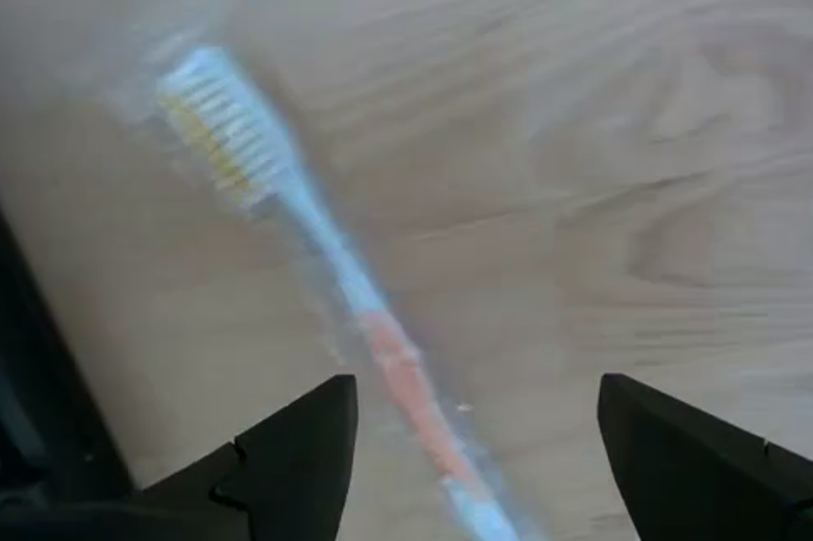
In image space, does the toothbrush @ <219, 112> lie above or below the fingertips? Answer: The toothbrush @ <219, 112> appears above the fingertips in the frame.
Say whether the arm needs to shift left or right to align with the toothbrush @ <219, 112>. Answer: Left, that's it.
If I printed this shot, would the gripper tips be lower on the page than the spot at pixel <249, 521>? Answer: No.
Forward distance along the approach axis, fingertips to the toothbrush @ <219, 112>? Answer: Roughly 35 millimetres ahead of the tips.
